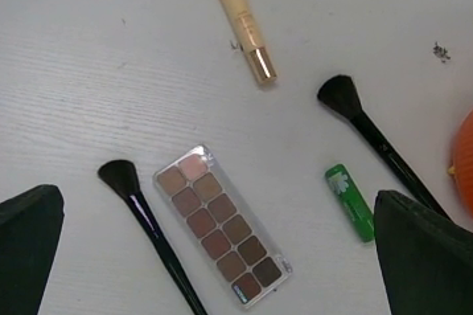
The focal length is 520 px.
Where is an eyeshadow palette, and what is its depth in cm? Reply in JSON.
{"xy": [246, 260], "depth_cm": 41.5}
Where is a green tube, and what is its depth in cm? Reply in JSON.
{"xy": [337, 176], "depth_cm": 43.3}
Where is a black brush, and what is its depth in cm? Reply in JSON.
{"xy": [116, 174], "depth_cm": 41.1}
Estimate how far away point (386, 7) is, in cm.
49.6
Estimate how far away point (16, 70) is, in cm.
42.8
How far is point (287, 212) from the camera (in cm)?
43.4
